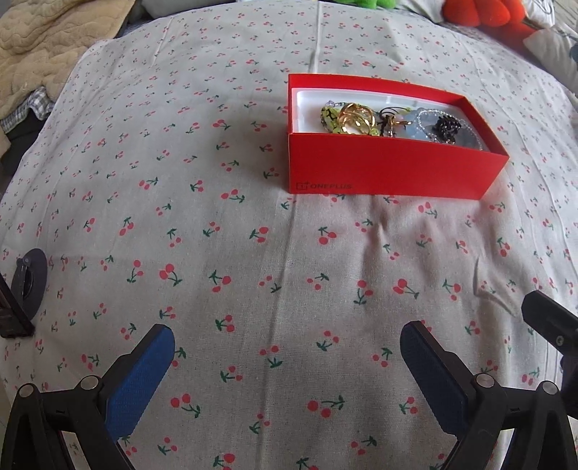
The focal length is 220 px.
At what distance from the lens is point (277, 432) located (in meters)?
0.117

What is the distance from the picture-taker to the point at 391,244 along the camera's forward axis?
0.180 metres

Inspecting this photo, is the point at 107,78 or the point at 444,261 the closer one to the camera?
the point at 444,261

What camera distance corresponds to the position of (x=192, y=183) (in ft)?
0.675

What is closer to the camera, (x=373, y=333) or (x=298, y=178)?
(x=373, y=333)

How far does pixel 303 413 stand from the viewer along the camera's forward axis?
0.121m

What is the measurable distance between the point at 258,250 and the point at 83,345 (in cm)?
15.1

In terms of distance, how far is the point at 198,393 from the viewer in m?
0.127

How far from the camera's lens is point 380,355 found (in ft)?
0.442

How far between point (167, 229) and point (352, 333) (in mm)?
149

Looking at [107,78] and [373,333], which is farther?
[107,78]

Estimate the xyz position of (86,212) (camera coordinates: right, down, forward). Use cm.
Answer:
(-19.5, -3.0, 20.0)

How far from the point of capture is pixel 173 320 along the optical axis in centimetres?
15.0

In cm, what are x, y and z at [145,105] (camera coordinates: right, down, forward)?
(-18.9, -18.1, 27.6)

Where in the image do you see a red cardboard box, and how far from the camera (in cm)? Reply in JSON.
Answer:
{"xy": [390, 173], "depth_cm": 18.0}

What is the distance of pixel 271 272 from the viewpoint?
0.548 feet

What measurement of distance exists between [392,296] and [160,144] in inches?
9.67

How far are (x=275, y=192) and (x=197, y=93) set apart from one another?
0.193 meters
